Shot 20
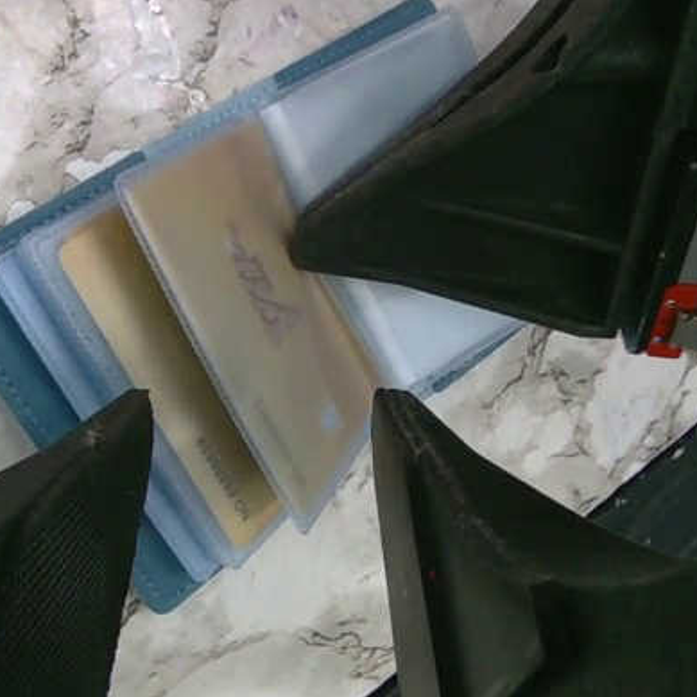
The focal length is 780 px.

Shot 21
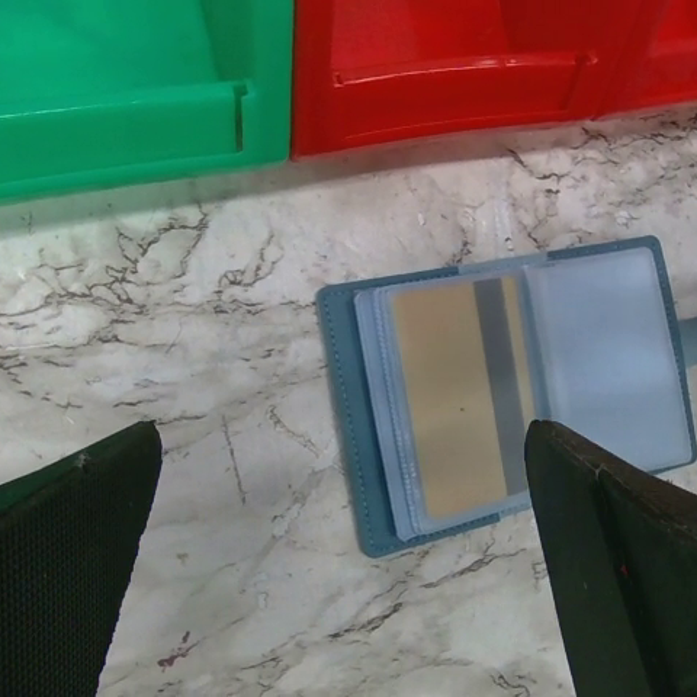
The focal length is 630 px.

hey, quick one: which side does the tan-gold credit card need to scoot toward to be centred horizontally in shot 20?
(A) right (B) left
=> (A)
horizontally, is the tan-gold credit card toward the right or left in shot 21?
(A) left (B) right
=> (B)
